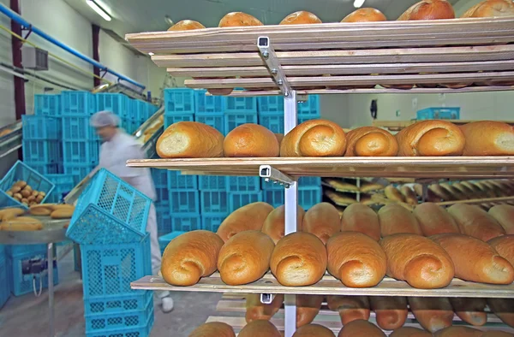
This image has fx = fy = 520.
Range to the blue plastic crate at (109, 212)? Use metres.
about 3.12 m

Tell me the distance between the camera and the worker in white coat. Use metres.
about 4.07 m

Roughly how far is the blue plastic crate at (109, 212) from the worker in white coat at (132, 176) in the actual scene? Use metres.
about 0.98 m

